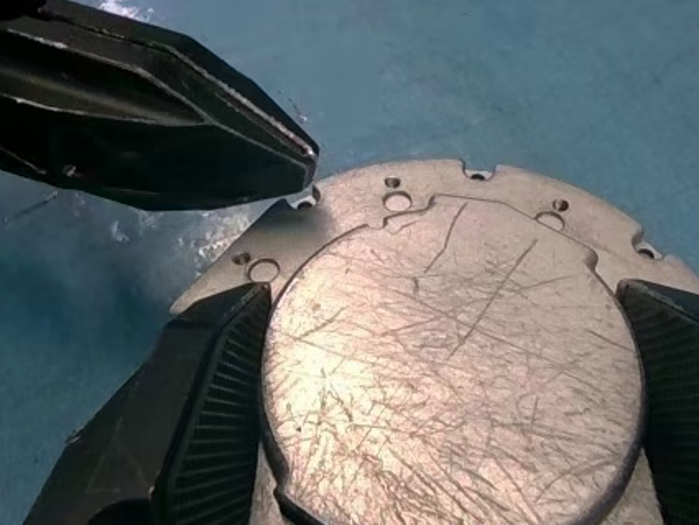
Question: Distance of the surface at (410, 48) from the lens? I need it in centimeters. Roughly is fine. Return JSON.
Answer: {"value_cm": 21}

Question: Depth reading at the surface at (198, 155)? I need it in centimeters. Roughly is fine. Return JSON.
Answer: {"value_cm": 11}

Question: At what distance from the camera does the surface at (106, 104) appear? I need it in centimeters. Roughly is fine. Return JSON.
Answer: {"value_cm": 11}

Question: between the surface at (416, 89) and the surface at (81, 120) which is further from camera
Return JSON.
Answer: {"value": "surface at (416, 89)"}

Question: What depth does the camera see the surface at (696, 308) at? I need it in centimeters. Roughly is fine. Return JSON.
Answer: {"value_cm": 9}

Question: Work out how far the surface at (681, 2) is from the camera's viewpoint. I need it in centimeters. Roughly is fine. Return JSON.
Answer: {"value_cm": 23}

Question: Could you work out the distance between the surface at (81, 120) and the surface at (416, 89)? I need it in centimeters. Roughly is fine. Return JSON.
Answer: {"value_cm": 12}

